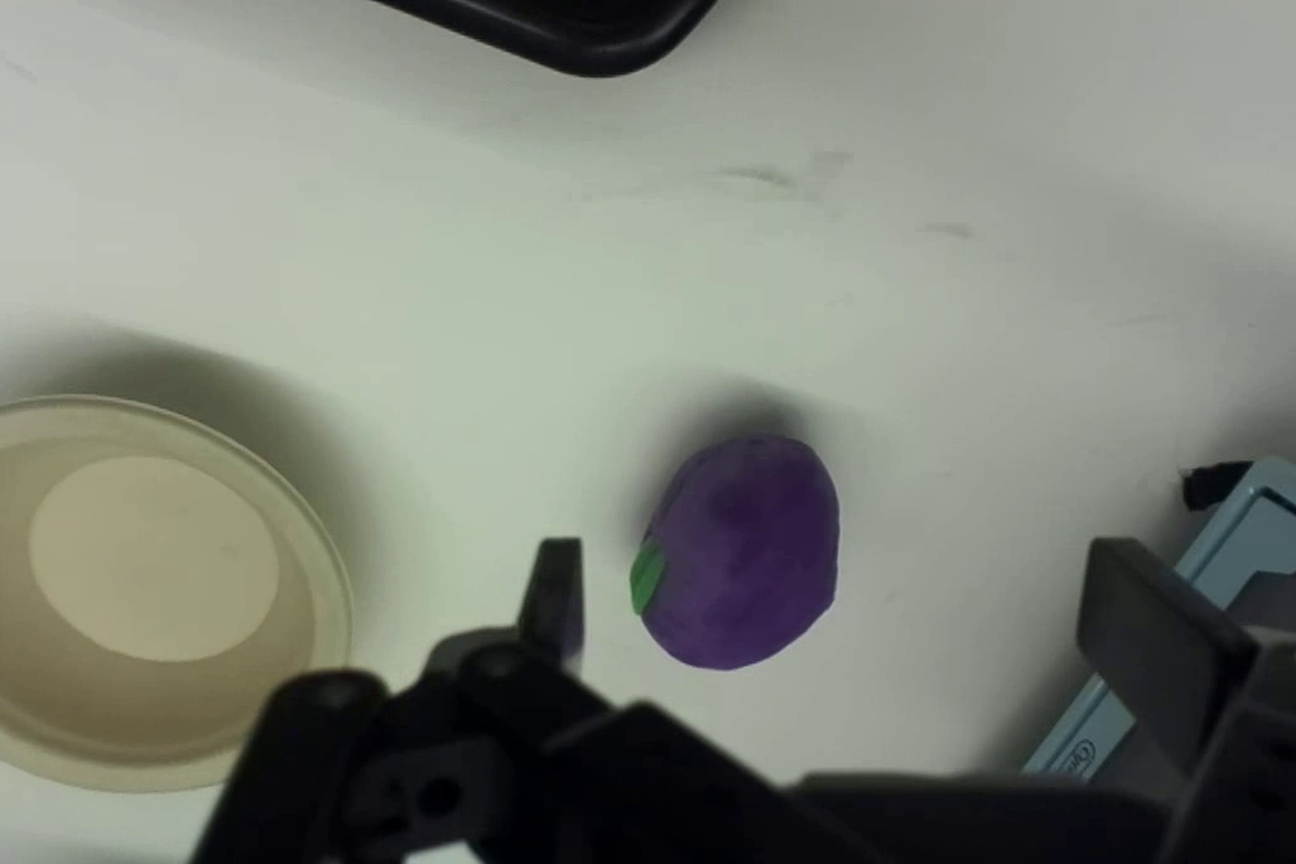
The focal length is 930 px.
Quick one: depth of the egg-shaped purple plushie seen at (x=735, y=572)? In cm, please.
Approx. 29.8 cm

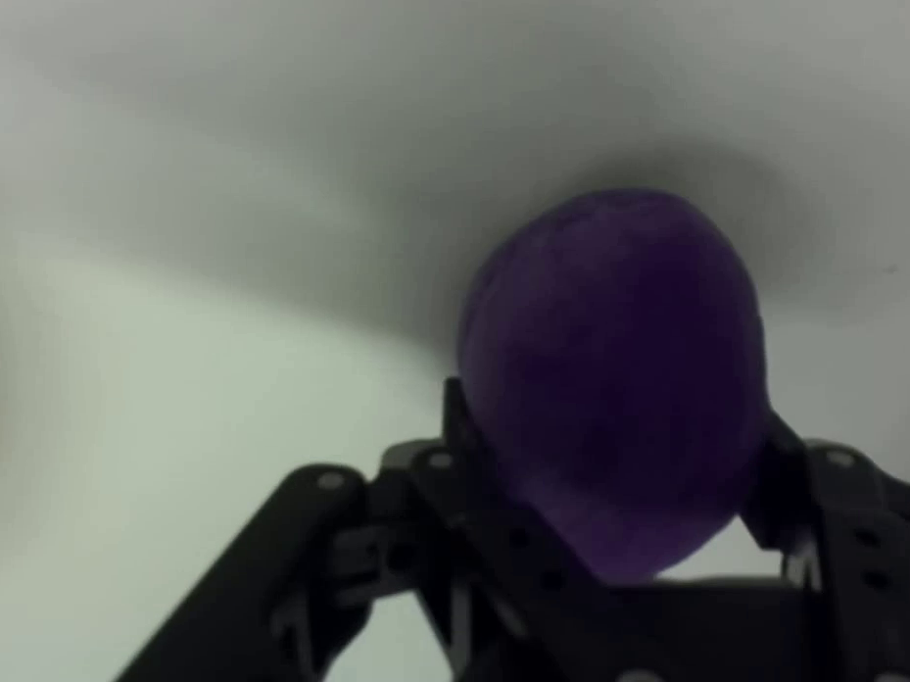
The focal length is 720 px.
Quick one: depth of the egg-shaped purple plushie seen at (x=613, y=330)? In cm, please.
Approx. 13.1 cm

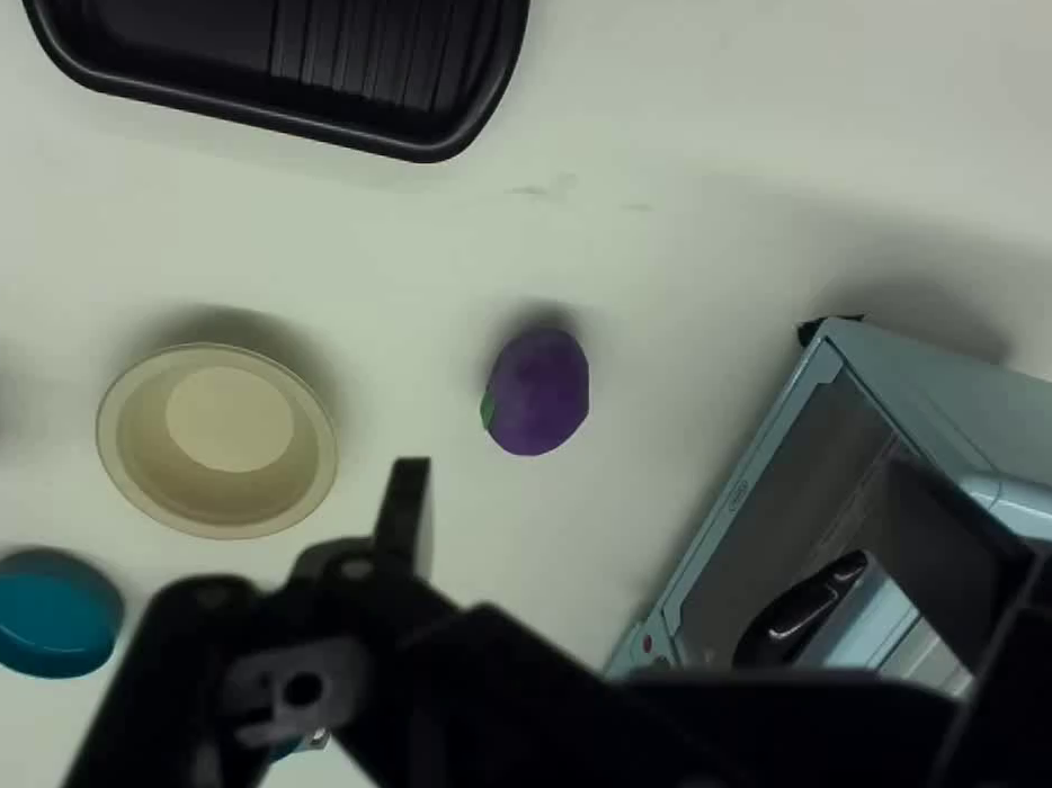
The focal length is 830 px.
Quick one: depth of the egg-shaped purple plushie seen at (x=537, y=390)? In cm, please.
Approx. 51.3 cm

